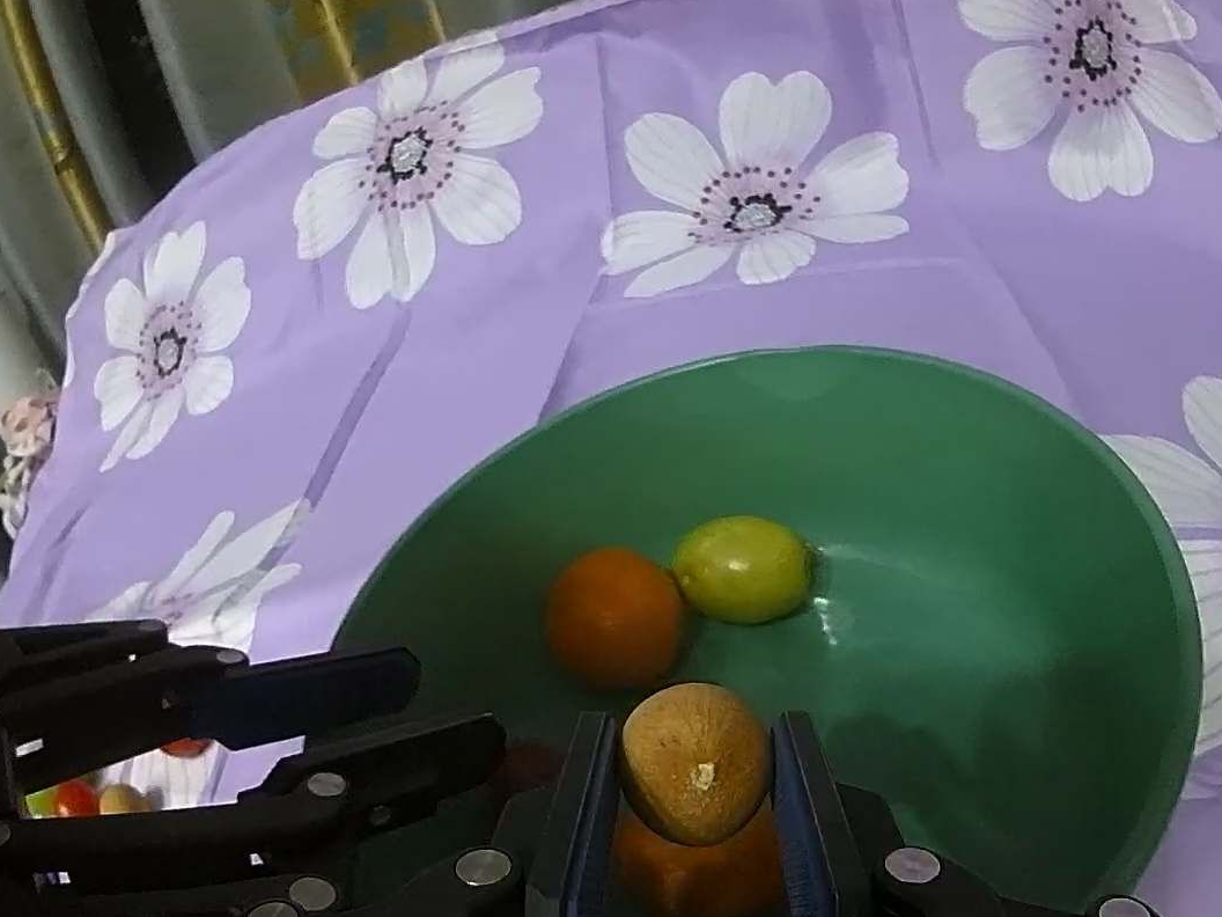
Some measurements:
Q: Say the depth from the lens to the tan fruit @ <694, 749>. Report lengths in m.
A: That's 0.111 m.
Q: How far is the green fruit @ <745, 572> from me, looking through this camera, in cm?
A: About 21.7 cm.
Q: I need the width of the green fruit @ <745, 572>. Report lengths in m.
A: Around 0.044 m across.
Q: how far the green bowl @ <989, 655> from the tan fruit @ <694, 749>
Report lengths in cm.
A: Around 11.8 cm, point to point.
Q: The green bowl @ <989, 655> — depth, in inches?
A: The depth is 7.6 in.
